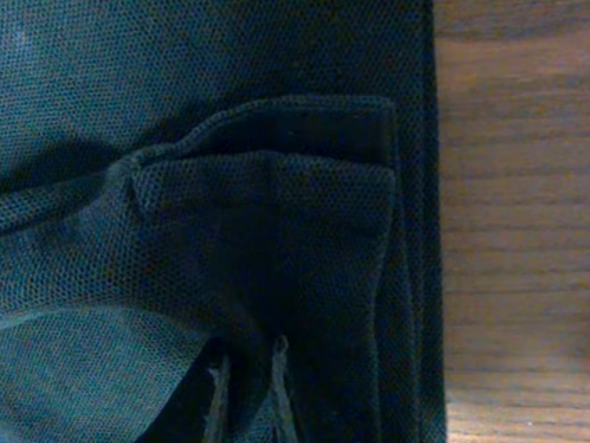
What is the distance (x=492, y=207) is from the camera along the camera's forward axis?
0.280 ft

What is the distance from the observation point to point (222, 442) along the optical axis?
0.194 ft

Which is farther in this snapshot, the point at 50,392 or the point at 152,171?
the point at 50,392

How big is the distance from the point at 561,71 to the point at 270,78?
0.158ft

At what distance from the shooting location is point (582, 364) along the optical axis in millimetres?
93

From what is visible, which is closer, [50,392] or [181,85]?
[181,85]

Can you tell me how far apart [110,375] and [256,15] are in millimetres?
82

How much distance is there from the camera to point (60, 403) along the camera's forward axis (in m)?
0.104

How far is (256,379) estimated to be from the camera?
0.253ft

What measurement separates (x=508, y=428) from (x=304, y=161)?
7.0 centimetres

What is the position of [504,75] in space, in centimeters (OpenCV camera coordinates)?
(3.5, -2.5, 7.8)

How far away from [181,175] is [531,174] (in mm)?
63

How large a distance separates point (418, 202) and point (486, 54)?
0.027m

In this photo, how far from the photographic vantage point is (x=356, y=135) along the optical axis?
81 mm

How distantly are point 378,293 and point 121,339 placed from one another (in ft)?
0.182

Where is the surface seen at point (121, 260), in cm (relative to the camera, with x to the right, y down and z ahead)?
(-3.4, 0.8, 8.6)

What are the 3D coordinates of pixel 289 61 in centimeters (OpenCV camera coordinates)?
(-0.1, -2.8, 8.0)

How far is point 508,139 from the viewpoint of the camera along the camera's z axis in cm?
8.1

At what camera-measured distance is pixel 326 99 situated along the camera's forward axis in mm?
80

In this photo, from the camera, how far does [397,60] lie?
7.8cm
